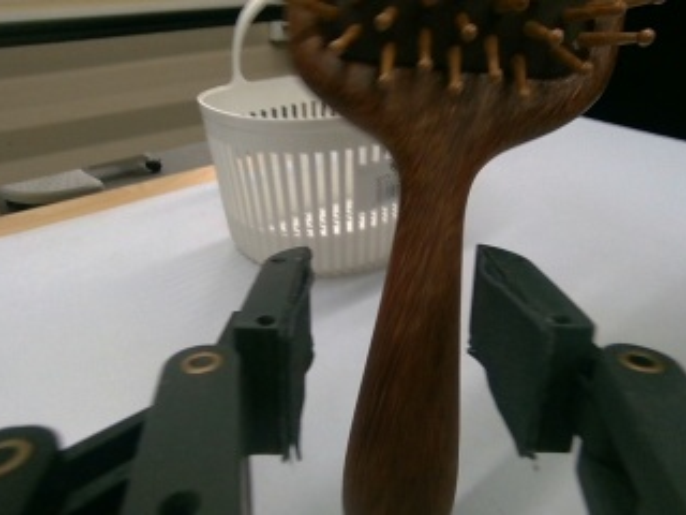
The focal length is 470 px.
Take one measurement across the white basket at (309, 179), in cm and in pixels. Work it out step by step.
Real size: about 15.1 cm
Edge pixels: (221, 86), (368, 269)
Apparent size = sqrt((368 - 221)^2 + (269 - 86)^2) = 235 px
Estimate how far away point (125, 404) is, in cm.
21.2
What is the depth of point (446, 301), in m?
0.092
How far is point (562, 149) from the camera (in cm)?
48.2
